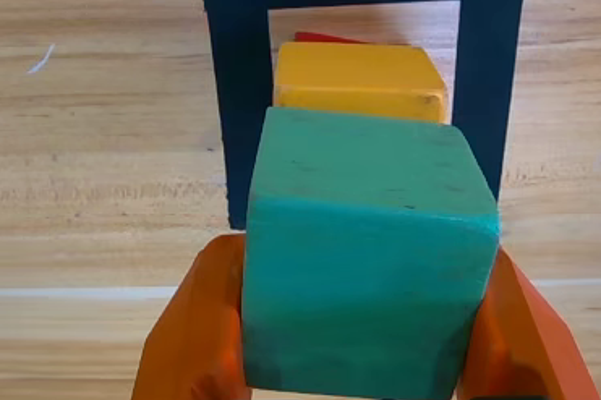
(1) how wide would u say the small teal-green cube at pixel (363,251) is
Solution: 4.1 centimetres.
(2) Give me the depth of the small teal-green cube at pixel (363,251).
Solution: 10.6 centimetres.
